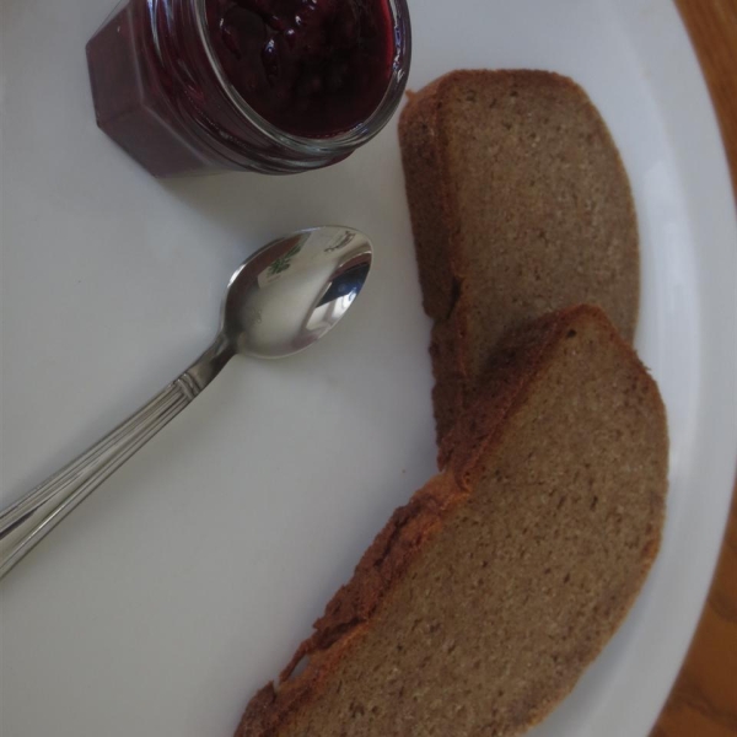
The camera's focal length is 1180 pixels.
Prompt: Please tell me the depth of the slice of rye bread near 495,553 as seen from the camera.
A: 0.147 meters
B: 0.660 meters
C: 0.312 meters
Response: C

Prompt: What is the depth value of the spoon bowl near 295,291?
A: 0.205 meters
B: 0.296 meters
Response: B

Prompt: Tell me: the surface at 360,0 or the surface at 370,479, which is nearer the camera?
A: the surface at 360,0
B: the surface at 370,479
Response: A

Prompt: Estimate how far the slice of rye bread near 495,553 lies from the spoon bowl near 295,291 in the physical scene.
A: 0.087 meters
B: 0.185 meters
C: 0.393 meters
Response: A

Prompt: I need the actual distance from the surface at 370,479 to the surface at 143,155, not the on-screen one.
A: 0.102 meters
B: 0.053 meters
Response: A

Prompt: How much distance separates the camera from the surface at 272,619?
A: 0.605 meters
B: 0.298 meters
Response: B

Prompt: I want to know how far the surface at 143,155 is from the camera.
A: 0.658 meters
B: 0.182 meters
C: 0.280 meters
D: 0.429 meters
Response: C

